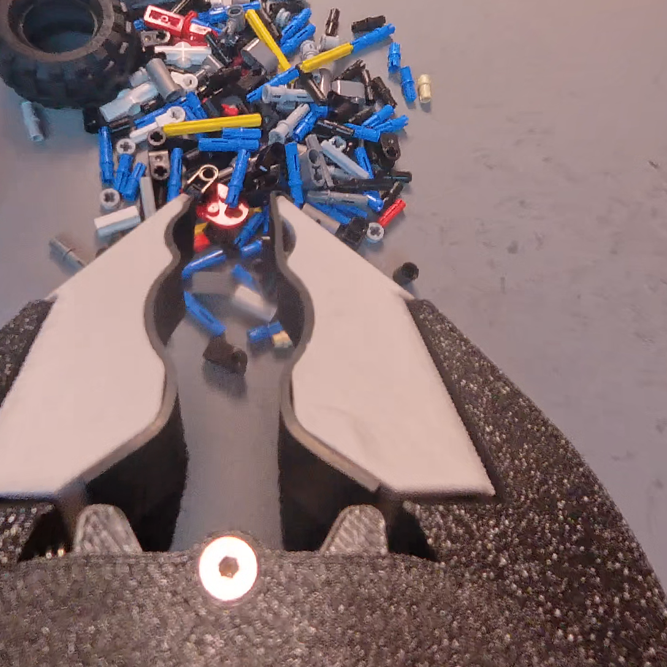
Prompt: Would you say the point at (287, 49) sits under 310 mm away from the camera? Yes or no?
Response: yes

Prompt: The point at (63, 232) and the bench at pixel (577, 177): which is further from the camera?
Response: The bench at pixel (577, 177) is more distant.

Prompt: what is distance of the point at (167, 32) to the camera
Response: Around 18 cm.

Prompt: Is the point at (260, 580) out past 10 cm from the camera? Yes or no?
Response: no

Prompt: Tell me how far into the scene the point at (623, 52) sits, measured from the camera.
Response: Its depth is about 26 cm.

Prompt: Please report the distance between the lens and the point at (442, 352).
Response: Looks like 9 cm.

